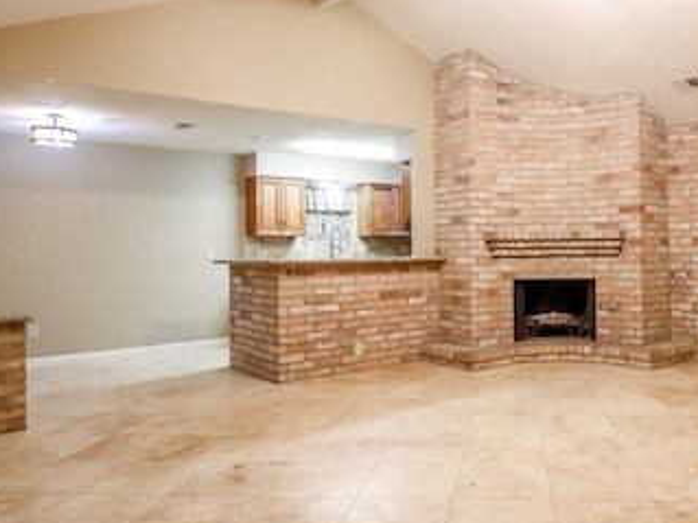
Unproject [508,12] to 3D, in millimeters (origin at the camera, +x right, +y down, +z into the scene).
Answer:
(1413, -2191, 4889)

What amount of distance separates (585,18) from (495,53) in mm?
1154

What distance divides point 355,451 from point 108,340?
5.03 meters

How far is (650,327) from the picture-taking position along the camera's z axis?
213 inches

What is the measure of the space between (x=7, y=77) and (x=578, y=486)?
4578 millimetres

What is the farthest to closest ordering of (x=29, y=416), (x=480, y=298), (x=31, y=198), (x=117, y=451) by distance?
1. (x=31, y=198)
2. (x=480, y=298)
3. (x=29, y=416)
4. (x=117, y=451)

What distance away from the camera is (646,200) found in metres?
5.37

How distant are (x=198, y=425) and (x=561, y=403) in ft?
8.13

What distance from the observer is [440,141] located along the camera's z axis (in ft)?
20.0

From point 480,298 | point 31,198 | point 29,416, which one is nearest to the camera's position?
point 29,416

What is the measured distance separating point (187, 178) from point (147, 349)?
2140mm

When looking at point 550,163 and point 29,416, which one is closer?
point 29,416

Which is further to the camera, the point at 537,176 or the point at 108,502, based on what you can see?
the point at 537,176

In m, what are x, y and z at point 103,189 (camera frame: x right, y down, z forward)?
(-2.70, -0.86, 7.61)

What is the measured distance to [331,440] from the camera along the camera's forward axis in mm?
3678

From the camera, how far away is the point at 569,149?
5.76m

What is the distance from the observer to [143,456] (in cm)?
369

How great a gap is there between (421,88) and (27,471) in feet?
14.9

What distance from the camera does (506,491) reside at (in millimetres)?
2716

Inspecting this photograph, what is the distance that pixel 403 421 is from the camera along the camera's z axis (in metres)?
3.96

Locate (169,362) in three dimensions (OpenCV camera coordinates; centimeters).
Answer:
(-176, 104, 682)

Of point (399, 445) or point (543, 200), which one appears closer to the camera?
point (399, 445)

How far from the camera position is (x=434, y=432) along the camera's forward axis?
3.68 meters
